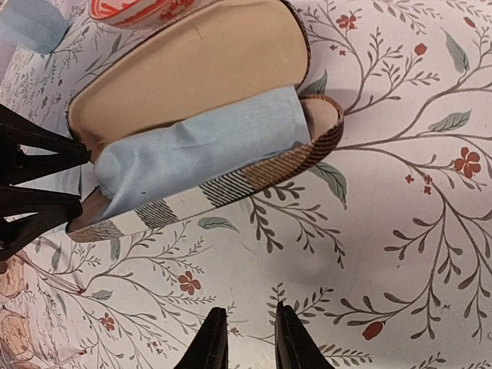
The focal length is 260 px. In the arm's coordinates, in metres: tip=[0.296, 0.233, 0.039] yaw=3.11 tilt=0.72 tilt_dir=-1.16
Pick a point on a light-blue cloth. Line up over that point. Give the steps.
Light-blue cloth: pixel (147, 167)
Spot straight below the gripper: (273, 298)
Offset right in the image ≈ -0.059 m
Offset up in the image ≈ 0.068 m
Image right, in the arm's axes = (cos(yaw), sin(yaw)) = (cos(3.11), sin(3.11)) = (-1.000, 0.032)
Image up, in the arm's axes = (-sin(yaw), cos(yaw)) = (-0.032, -1.000)
Move = offset right × image right + offset up × image up = -0.059 × (-1.000, 0.032) + 0.068 × (-0.032, -1.000) = (0.057, -0.070) m
Target = tip + move = (0.296, 0.233) + (0.057, -0.070) = (0.353, 0.163) m
Distance to move = √(0.057² + (-0.070)²) = 0.090 m
Lined up already (within 0.02 m)? 0.090 ≥ 0.02, so no
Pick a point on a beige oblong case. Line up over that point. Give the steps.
Beige oblong case: pixel (229, 51)
Spot straight below the gripper: (273, 298)
Offset right in the image ≈ -0.010 m
Offset up in the image ≈ 0.124 m
Image right, in the arm's axes = (cos(yaw), sin(yaw)) = (cos(3.11), sin(3.11)) = (-1.000, 0.032)
Image up, in the arm's axes = (-sin(yaw), cos(yaw)) = (-0.032, -1.000)
Move = offset right × image right + offset up × image up = -0.010 × (-1.000, 0.032) + 0.124 × (-0.032, -1.000) = (0.006, -0.124) m
Target = tip + move = (0.296, 0.233) + (0.006, -0.124) = (0.302, 0.109) m
Distance to move = √(0.006² + (-0.124)²) = 0.124 m
Lined up already (within 0.02 m)? 0.124 ≥ 0.02, so no
